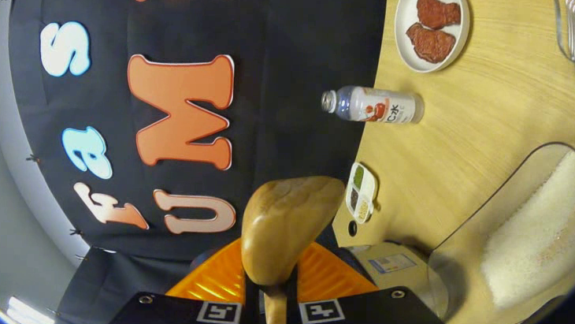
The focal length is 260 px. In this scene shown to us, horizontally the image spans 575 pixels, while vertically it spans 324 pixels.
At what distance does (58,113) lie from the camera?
24.01 inches

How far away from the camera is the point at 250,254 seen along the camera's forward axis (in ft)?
0.304

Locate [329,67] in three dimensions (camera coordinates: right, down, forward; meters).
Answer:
(0.112, -0.270, 0.600)

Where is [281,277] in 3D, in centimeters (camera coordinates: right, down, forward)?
(-0.1, 5.7, 10.0)

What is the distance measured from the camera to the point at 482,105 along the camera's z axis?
0.264 m

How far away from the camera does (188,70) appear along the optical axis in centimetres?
57.5

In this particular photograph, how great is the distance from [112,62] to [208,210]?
620 millimetres

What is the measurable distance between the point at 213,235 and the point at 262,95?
1.951 ft

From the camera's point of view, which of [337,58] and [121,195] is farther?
[121,195]

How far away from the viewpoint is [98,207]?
0.763m

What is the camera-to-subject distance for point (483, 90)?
25.7 cm

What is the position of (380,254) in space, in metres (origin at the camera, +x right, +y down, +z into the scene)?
(0.141, 0.163, 0.342)

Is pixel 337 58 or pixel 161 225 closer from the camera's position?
pixel 337 58

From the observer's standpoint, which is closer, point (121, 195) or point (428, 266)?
point (428, 266)

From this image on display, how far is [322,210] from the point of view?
90 millimetres

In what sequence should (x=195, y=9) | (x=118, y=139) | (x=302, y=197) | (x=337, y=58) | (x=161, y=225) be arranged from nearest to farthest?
(x=302, y=197) → (x=195, y=9) → (x=337, y=58) → (x=118, y=139) → (x=161, y=225)

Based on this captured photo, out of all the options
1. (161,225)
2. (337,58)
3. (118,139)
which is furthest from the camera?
(161,225)

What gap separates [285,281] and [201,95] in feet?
2.048

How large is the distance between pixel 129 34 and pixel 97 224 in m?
0.813

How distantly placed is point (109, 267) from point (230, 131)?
35.66 inches

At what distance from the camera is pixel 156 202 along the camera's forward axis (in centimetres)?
78.6

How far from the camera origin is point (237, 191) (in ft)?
2.696

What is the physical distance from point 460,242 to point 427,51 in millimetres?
357
